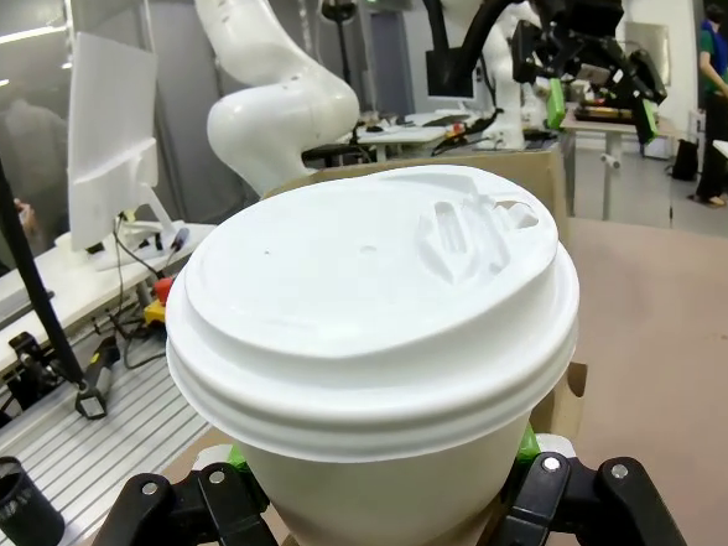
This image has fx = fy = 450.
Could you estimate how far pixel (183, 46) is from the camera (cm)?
279.0 centimeters
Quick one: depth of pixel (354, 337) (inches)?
2.6 inches
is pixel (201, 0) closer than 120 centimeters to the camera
Yes
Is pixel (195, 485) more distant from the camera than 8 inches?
No
